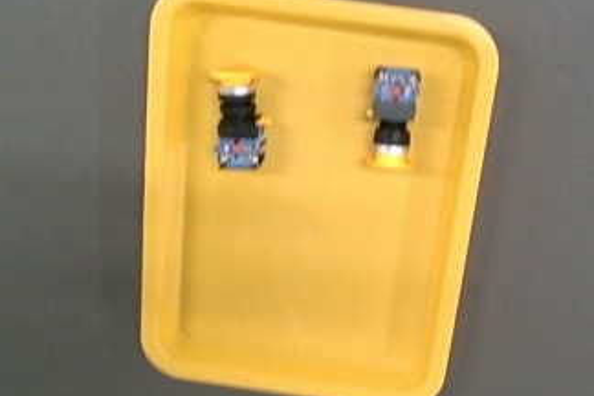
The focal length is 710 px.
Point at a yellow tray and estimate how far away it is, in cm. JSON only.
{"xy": [303, 275], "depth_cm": 62.1}
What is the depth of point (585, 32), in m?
0.55
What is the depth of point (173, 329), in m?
0.63
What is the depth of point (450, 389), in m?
0.65
